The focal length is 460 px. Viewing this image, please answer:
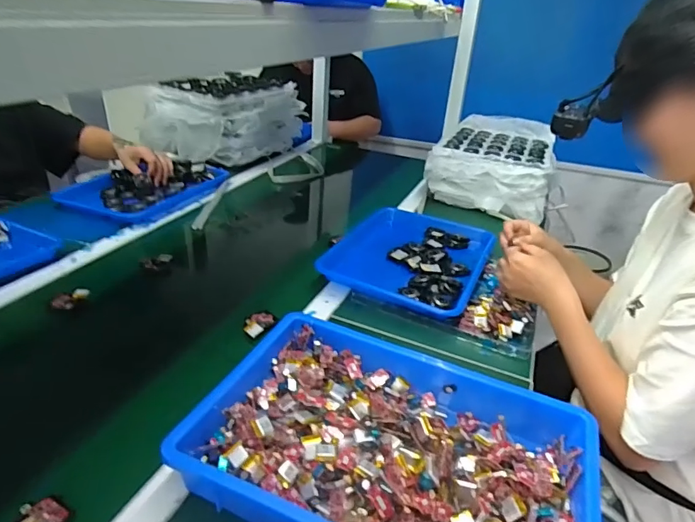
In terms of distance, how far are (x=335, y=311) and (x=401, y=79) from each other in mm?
1386

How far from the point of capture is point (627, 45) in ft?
1.869

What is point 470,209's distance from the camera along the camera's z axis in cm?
108.5

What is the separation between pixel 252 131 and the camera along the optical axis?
47.33 inches

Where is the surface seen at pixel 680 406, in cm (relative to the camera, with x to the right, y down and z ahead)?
(36.9, 16.2, 51.5)

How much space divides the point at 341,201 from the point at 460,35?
945mm

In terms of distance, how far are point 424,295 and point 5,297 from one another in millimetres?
637

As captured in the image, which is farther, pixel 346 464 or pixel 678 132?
pixel 678 132

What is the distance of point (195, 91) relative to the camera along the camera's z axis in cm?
117.2

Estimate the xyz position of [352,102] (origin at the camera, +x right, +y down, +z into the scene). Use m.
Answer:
(0.019, -0.629, 1.844)

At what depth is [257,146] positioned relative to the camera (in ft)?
4.083

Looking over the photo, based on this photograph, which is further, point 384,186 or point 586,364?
point 384,186

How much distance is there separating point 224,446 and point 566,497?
0.334 meters

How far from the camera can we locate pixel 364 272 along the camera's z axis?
0.783 meters

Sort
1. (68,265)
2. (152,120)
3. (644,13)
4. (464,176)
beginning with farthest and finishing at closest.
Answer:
(152,120) → (464,176) → (68,265) → (644,13)

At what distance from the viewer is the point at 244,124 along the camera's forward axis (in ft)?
3.840

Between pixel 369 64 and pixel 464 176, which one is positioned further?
pixel 369 64

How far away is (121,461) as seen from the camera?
529 mm

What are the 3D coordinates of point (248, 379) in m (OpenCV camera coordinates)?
(-0.112, 0.134, 0.526)

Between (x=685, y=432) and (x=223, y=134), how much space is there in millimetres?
1080

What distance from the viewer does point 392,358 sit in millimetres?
573

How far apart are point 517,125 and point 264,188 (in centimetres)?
72.6

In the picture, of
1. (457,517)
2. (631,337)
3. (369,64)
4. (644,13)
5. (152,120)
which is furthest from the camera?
(369,64)
